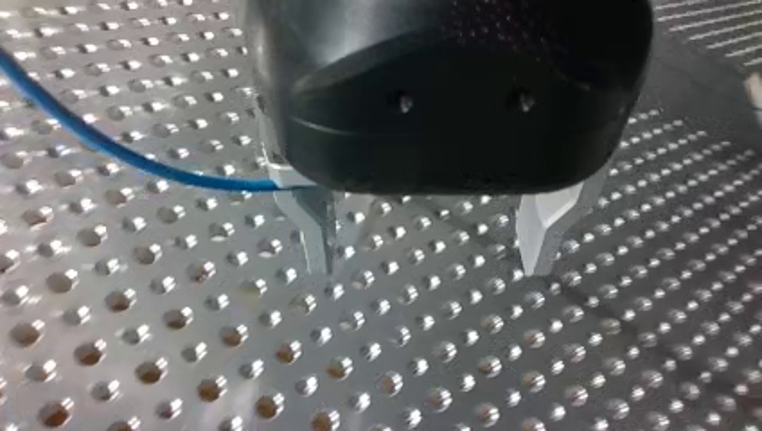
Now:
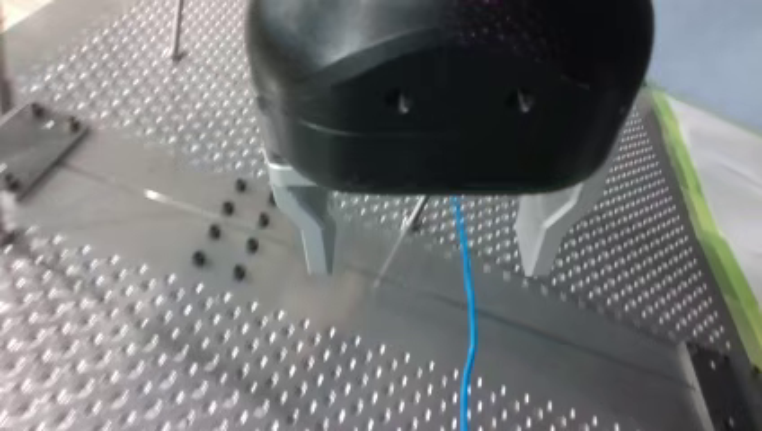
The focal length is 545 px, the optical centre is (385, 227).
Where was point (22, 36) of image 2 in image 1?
out of view
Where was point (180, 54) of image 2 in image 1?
out of view
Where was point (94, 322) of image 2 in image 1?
out of view
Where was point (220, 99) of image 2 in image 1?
out of view
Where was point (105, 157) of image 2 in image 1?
out of view
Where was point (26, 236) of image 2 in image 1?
out of view
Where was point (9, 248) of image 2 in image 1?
out of view
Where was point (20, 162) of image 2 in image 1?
out of view
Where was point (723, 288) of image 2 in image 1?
out of view
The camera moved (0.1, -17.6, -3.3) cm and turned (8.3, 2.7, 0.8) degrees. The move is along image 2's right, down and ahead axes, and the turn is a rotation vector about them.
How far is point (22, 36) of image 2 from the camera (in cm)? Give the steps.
Same point in image 1: out of view, so can't triangulate
Depth ~ 51.0 cm
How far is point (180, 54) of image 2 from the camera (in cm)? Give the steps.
Same point in image 1: out of view, so can't triangulate
Depth ~ 57.8 cm
